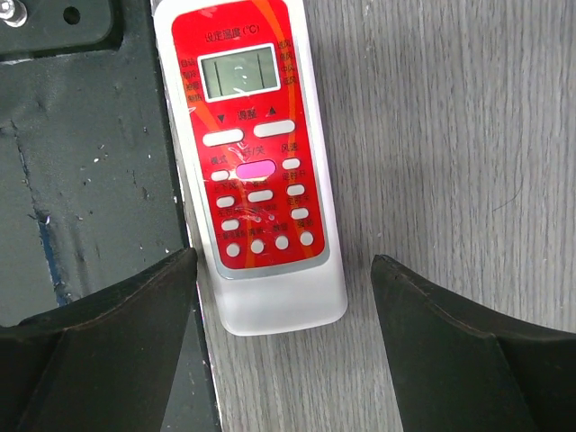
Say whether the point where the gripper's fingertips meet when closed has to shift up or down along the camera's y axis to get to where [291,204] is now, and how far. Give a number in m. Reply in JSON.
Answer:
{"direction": "up", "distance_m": 0.022}

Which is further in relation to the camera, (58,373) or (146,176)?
(146,176)

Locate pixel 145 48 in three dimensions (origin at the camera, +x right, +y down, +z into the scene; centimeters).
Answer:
(-5.6, -6.6, 13.7)

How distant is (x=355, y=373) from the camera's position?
165mm

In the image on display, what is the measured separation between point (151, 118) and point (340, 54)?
80 millimetres

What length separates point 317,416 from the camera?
17.0 centimetres

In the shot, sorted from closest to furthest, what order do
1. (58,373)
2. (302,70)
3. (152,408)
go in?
(58,373)
(152,408)
(302,70)

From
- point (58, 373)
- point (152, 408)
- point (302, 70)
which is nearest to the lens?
point (58, 373)

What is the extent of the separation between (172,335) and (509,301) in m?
0.144

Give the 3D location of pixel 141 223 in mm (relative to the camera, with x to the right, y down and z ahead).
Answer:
(-63, 3, 151)

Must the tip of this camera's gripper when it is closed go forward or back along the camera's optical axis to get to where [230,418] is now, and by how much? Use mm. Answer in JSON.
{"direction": "forward", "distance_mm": 21}

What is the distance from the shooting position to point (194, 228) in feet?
0.497

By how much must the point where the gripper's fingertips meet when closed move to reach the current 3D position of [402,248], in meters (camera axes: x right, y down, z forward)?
(0.052, -0.004, 0.003)

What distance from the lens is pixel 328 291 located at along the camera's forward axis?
14.0cm

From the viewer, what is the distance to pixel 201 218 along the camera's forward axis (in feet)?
0.442

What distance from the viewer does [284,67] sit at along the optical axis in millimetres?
123

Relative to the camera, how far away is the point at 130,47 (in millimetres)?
136

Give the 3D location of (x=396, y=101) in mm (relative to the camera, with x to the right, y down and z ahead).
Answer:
(43, -46, 141)

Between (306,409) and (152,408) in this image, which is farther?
(306,409)

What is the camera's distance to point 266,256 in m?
0.136

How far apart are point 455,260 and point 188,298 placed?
115 mm

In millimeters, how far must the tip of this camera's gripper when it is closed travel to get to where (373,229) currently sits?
40

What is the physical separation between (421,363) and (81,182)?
143mm

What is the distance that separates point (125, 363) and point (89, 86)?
0.110 m

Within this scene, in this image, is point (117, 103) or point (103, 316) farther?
point (117, 103)

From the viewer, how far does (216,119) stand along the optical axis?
0.414ft

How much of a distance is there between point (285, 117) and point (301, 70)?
0.056 ft
